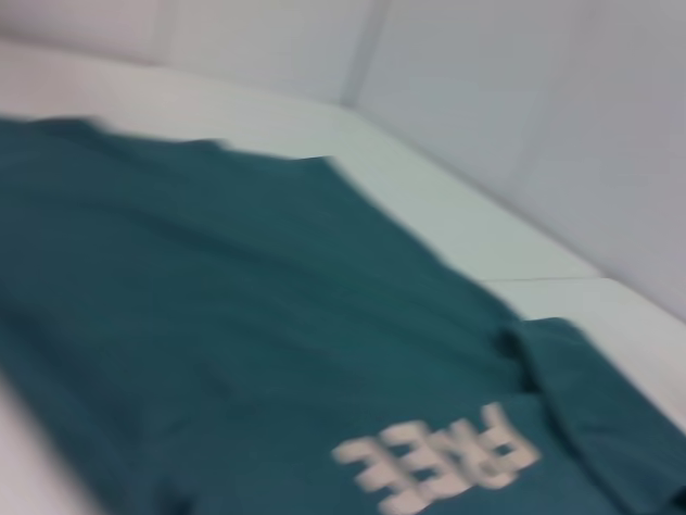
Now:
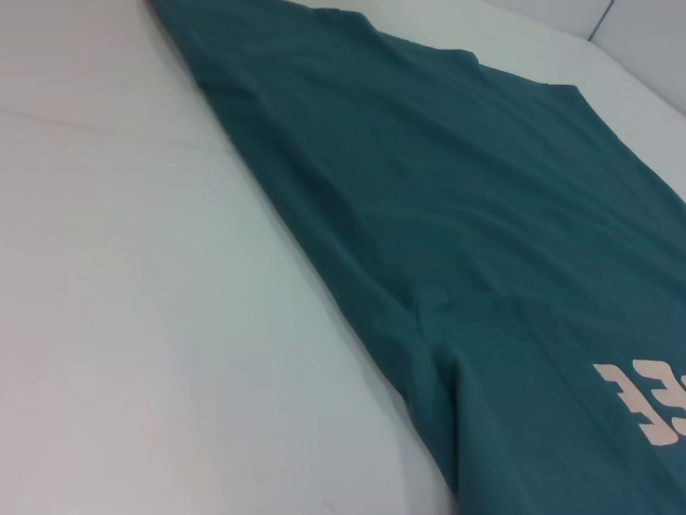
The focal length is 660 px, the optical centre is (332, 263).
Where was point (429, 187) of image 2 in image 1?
[165, 294]
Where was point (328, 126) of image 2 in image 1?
[44, 250]
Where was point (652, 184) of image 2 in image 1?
[403, 239]
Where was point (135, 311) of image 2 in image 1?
out of view
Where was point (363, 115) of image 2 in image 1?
[90, 229]
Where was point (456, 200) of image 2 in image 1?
[196, 302]
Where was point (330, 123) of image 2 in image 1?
[48, 245]
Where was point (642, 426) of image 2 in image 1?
[387, 502]
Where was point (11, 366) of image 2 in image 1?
out of view
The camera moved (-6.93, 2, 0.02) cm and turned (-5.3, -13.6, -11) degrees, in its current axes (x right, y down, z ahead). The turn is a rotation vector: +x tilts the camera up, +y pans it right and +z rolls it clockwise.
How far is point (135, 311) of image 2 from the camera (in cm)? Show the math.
Same point in image 1: out of view, so can't triangulate
Estimated depth ≈ 26.5 cm
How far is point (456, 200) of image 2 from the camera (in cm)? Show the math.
Same point in image 1: (196, 302)
Lens distortion: small
Without the rotation = (196, 302) rotated by (5.3, 13.6, 11) degrees = (355, 230)
Parallax in x = 355 − 456 = -101 px
Pixels from centre = 355 − 332 = 23 px
Depth = (focal length × move right − pixels from centre × move ahead) / parallax = (660 × (-6.93) − 23 × 0.02) / (-101) = (-4573.8 − 0.46) / (-101) = -4574.26 / (-101) = 45.3 cm
